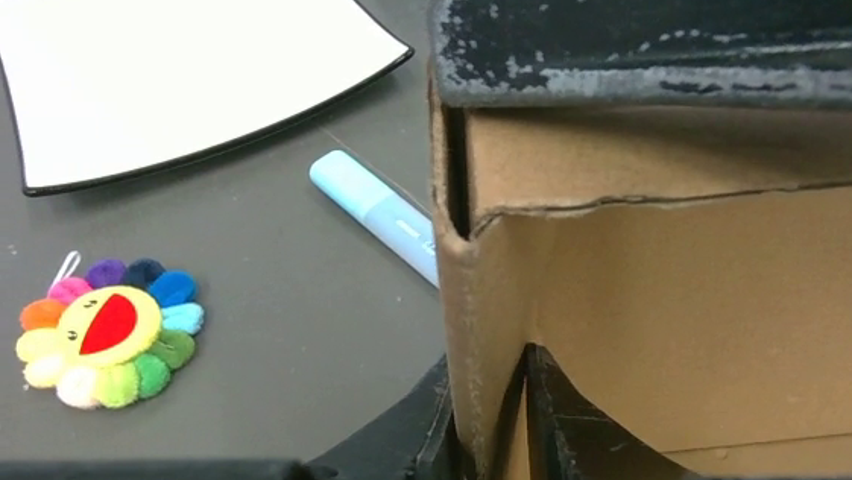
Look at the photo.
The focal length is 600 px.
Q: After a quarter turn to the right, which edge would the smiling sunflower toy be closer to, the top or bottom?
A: Top.
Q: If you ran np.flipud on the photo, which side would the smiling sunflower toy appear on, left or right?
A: Left.
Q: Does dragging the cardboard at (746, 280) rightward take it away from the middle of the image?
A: Yes.
